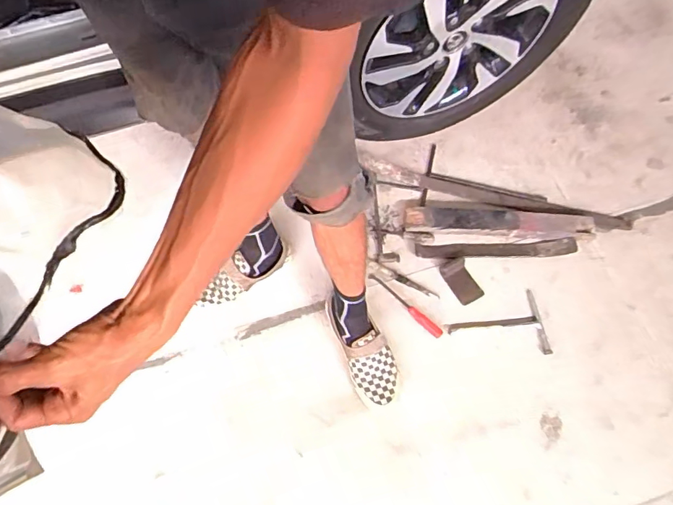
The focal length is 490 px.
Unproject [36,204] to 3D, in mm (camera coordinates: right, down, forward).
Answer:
(-204, -33, 322)

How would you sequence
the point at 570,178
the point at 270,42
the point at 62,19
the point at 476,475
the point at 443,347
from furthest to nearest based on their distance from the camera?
the point at 570,178 > the point at 443,347 > the point at 476,475 > the point at 62,19 > the point at 270,42

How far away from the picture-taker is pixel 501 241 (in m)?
1.201

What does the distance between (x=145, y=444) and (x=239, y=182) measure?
2.843 ft

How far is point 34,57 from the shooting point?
82.0cm

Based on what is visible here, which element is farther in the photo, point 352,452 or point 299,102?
point 352,452

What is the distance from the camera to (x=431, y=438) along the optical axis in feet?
3.368

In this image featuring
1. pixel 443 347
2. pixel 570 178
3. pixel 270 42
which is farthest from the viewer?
pixel 570 178

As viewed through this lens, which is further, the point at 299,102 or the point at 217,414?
the point at 217,414

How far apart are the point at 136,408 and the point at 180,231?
81.6 cm

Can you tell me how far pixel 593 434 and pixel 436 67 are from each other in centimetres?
83.3

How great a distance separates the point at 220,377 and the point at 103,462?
282mm

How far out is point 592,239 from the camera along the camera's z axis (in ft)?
3.862

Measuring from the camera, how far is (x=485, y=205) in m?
1.229

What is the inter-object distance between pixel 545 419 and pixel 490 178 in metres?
0.578

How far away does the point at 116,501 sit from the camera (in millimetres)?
941

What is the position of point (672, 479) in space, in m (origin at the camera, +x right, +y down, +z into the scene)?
(0.649, 0.442, 1.018)

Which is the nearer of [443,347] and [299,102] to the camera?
[299,102]

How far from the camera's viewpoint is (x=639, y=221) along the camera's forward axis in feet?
3.992

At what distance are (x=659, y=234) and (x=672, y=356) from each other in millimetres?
275

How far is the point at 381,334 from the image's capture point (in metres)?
1.075

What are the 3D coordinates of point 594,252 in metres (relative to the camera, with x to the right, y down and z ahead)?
(0.580, 0.001, 1.170)

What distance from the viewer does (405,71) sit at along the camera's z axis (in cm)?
111.8
